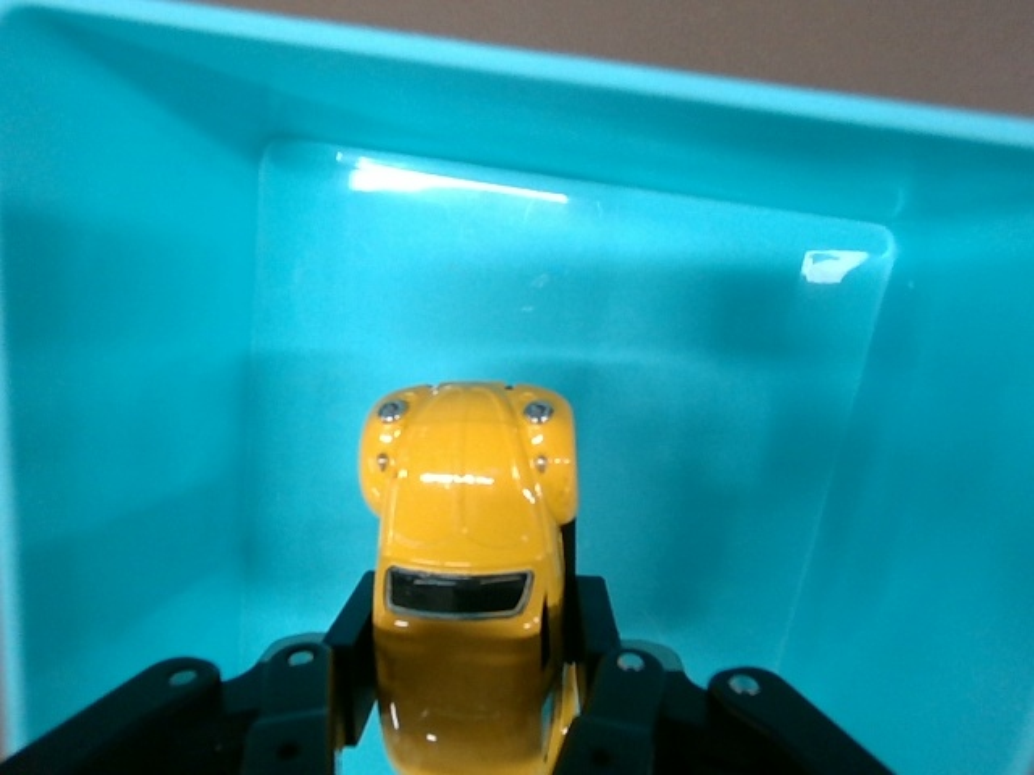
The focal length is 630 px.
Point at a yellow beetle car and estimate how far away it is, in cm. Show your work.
Location: (469, 469)
Opposite edges: (375, 578), (564, 578)
Apparent span = 564 - 375 = 189 px
Physical span ~ 3.9 cm
Depth = focal length * physical span / apparent span = 630 * 3.9 / 189 = 13.0 cm
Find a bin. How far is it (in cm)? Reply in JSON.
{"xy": [275, 222], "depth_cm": 22.3}
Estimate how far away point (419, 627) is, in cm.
12.2
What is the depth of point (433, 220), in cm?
22.0
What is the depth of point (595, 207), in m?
0.216
